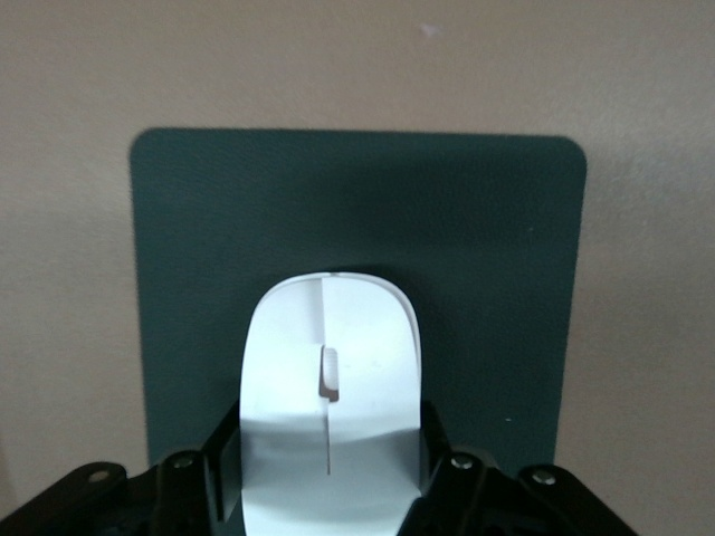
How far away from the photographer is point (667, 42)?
0.149 m

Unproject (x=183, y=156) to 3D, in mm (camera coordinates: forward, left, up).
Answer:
(156, 64, 42)

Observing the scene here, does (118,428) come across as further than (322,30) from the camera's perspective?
Yes

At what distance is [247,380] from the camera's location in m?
0.138

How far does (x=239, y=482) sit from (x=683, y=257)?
0.580 ft

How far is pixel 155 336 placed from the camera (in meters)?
0.167

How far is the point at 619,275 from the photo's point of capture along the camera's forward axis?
0.162 meters

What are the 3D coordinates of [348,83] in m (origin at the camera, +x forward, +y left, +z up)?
(0.152, 0.005, 0.067)

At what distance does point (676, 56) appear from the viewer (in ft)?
0.492

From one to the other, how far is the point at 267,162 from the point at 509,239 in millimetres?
93

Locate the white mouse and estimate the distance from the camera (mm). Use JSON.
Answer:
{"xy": [331, 370], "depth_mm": 139}

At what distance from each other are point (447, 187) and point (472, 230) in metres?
0.018

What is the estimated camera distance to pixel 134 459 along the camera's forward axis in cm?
17.6

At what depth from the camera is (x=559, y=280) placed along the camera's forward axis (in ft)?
0.532

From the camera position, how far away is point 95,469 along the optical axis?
0.348 ft

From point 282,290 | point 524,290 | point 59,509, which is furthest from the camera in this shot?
point 524,290

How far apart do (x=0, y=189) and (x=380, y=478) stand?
0.171 metres
